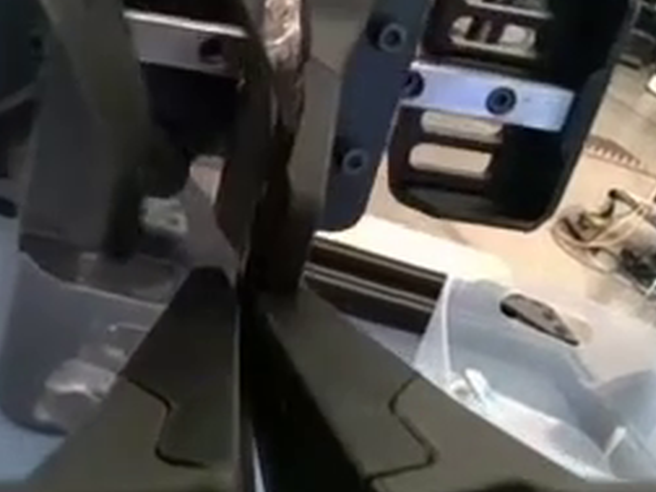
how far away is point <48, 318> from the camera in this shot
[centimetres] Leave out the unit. 33.5
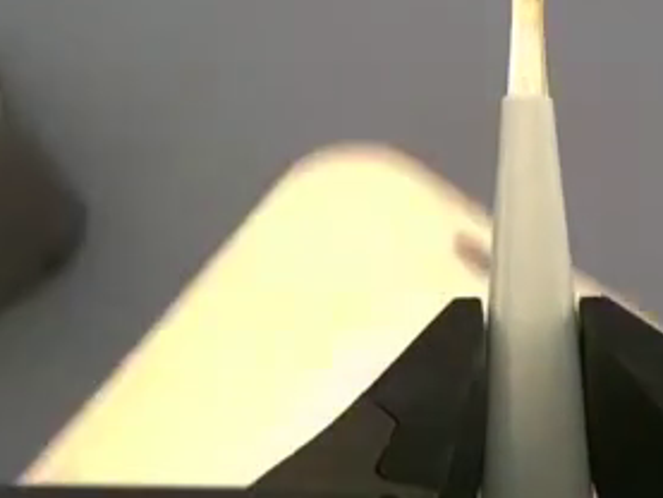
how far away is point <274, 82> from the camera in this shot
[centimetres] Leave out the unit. 30.6
